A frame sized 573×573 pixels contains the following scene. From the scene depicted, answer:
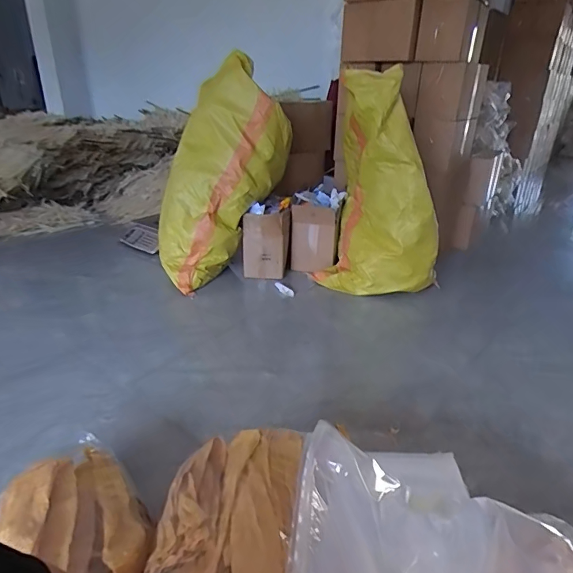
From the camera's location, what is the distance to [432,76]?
5.341 ft

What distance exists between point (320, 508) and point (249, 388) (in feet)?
2.052

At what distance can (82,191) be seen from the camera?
2.621 metres

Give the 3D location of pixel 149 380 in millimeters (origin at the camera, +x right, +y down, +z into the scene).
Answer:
(-419, 287, 1299)

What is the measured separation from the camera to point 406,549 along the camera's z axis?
0.720 metres

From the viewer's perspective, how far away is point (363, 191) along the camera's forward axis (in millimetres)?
1634

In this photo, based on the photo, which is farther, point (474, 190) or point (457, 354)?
point (474, 190)

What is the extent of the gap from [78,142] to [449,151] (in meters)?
2.093

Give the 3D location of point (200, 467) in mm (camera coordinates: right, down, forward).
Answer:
(-169, 357, 841)

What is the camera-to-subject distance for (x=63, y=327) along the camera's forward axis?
157.7 cm

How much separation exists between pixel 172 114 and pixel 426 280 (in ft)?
6.206

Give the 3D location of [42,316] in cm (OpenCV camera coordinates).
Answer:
(-94.3, 11.5, 165.3)

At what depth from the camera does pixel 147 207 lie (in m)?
2.379

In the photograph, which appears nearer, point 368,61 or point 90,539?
point 90,539

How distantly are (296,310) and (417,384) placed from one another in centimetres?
60.7

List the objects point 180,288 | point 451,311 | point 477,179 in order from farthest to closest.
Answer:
point 477,179
point 180,288
point 451,311

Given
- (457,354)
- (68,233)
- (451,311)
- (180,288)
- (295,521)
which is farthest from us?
(68,233)

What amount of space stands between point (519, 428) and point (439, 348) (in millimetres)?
355

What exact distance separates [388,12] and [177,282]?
4.257ft

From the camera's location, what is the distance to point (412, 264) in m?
1.672

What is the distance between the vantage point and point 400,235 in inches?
63.53

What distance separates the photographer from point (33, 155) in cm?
249.2
